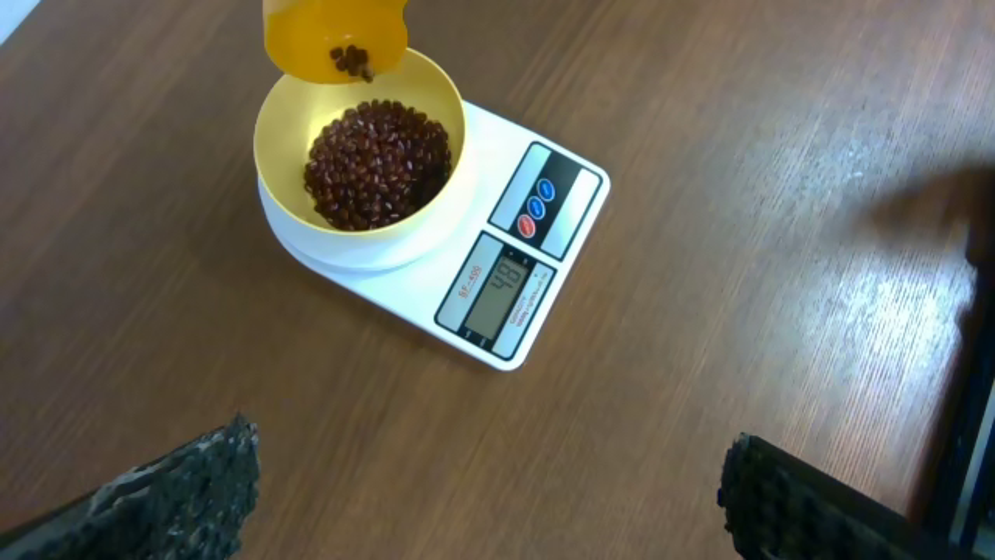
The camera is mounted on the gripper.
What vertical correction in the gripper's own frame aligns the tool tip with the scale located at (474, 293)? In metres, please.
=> 0.077 down
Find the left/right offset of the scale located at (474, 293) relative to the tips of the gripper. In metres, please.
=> 0.015 to the left
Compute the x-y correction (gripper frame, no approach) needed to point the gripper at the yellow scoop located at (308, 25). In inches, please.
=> 3.3 to the left, 3.0 up
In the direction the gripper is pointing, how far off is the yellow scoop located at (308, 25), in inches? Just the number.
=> 7.2
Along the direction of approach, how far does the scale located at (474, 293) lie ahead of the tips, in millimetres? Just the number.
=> 216
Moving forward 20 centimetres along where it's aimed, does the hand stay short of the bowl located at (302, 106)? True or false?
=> true
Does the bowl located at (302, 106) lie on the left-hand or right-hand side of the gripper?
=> left
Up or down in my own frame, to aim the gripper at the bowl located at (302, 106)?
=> up
